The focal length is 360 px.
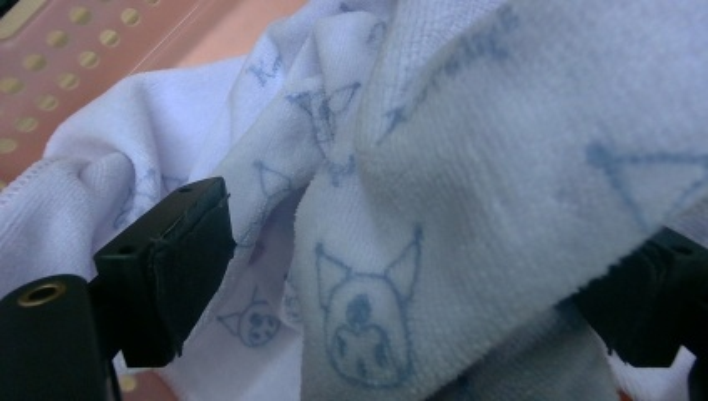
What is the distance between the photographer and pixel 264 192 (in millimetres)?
139

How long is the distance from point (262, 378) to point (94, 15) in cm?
19.0

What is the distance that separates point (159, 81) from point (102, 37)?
0.141 ft

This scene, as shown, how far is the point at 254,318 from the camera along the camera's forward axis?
16.3 cm

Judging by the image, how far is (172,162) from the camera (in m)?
0.176

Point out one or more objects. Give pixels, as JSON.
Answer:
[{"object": "white cloth", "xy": [434, 167]}]

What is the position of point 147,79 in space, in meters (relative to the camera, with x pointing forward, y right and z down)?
(0.174, -0.100, -0.059)

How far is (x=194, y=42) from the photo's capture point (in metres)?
0.203

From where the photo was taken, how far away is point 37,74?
0.570 ft

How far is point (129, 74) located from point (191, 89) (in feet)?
0.183

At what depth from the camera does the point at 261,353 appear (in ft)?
0.528

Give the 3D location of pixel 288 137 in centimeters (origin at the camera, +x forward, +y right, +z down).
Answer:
(13.9, -2.5, -2.4)

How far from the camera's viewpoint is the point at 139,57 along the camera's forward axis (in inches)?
7.97

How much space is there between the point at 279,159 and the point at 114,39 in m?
0.128

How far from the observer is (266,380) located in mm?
159
